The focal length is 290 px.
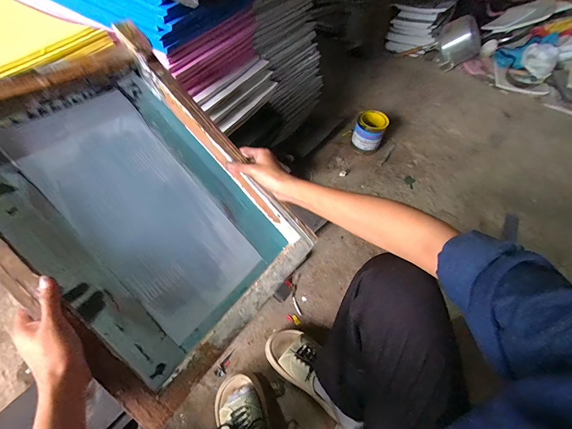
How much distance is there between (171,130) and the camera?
0.49 meters

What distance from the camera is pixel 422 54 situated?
1608 mm

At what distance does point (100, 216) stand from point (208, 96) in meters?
0.48

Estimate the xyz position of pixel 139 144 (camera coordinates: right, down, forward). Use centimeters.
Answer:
(-23.4, -11.1, 46.2)

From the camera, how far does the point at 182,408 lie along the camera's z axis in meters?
0.64

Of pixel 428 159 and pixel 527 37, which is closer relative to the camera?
pixel 428 159

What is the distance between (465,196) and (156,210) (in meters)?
1.02

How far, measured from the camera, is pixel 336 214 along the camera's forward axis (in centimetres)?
40.2

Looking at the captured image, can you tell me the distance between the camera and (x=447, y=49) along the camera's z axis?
148.6 cm

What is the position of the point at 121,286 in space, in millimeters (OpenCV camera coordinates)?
(-217, 95, 381)

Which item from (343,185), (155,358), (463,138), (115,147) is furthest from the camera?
(463,138)

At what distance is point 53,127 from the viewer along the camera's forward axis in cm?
41.5

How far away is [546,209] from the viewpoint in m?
1.08

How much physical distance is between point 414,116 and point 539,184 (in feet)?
1.91

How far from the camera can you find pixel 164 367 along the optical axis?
375mm

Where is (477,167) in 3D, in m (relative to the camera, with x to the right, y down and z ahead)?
(0.748, -0.183, 1.134)

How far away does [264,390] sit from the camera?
641 millimetres

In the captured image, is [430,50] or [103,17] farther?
[430,50]

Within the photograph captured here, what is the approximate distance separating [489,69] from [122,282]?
6.277 ft

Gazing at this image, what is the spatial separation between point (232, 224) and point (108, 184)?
191 millimetres

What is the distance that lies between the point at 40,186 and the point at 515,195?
150.1cm

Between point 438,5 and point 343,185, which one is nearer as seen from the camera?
point 343,185

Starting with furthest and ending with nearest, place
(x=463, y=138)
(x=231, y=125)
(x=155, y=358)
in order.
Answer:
1. (x=463, y=138)
2. (x=231, y=125)
3. (x=155, y=358)
